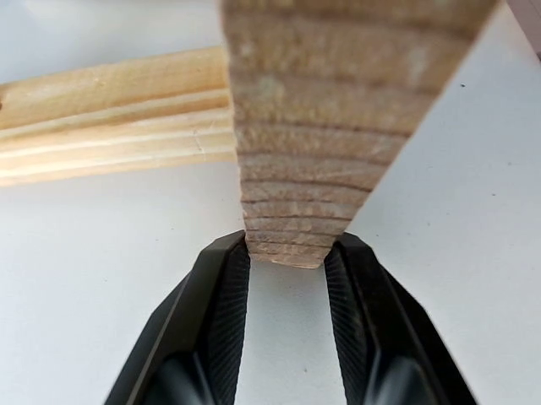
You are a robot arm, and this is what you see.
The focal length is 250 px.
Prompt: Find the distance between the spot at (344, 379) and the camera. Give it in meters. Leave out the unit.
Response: 0.068

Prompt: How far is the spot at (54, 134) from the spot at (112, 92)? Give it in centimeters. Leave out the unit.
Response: 2.9

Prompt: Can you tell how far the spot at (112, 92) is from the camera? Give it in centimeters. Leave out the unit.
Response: 10.7

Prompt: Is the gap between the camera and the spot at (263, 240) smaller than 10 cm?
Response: yes

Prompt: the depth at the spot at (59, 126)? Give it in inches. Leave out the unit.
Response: 4.1

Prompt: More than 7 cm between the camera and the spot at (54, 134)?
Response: yes

